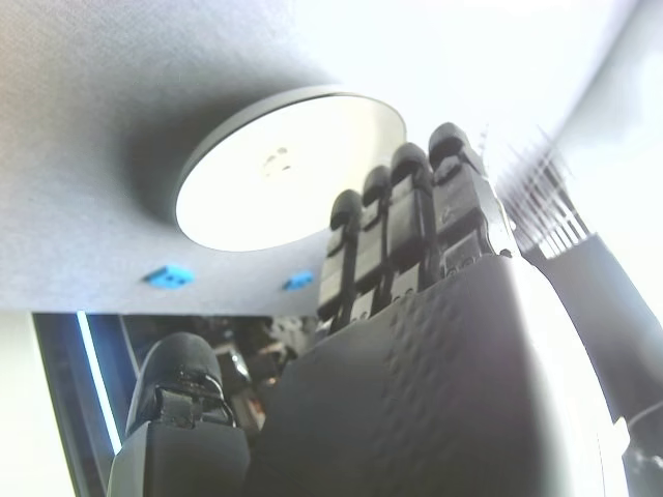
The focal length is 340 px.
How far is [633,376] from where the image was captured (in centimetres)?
61.5

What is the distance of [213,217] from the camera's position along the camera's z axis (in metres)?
0.282

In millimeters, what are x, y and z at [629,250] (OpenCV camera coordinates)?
(430, -23, 528)

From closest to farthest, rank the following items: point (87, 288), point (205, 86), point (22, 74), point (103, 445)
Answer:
point (22, 74) → point (205, 86) → point (87, 288) → point (103, 445)

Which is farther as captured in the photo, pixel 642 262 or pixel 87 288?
pixel 642 262

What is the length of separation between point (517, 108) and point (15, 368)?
727 mm

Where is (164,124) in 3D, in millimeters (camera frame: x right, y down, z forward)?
(-109, -80, 195)

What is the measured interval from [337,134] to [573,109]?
39.4 centimetres

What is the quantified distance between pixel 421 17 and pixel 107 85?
183 millimetres

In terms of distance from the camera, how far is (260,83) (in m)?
0.201

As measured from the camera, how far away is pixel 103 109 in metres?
0.169

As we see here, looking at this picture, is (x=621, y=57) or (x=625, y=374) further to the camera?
(x=625, y=374)

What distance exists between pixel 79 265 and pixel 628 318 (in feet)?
2.552

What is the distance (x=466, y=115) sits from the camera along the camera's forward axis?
0.349 metres

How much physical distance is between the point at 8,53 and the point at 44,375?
518mm

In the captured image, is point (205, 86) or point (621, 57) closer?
point (205, 86)

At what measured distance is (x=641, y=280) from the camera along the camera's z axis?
0.532 metres

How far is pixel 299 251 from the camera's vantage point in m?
0.467

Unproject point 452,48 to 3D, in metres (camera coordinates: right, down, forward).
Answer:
(0.073, -0.161, 0.252)

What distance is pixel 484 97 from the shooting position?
0.338 m

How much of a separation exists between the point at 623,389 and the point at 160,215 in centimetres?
79.1

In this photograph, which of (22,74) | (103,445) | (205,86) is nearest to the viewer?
(22,74)

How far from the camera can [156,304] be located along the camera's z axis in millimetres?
408
